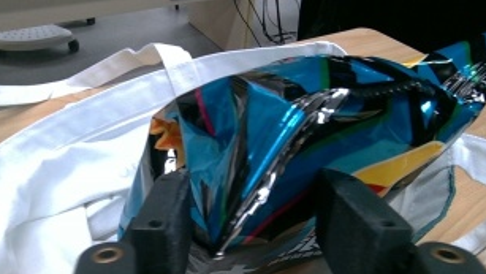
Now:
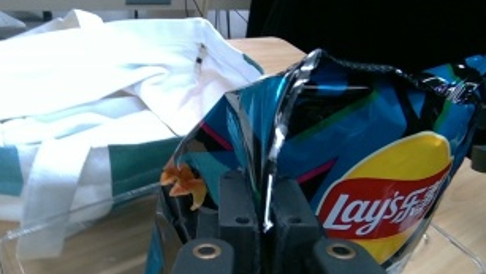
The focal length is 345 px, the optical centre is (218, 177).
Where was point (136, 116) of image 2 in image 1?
hidden
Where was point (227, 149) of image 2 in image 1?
moved
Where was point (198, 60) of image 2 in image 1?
hidden
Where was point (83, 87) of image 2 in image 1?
hidden
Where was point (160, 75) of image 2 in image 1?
hidden
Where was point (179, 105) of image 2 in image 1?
hidden
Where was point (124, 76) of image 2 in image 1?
hidden
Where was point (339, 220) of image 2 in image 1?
out of view
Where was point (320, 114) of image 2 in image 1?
moved
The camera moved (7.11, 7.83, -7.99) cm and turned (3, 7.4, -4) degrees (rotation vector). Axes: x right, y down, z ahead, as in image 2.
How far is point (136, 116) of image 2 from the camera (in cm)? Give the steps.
Same point in image 1: hidden, so can't triangulate
Depth ≈ 38.8 cm
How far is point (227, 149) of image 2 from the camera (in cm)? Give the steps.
Same point in image 1: it moved, so can't triangulate
Depth ≈ 12.8 cm
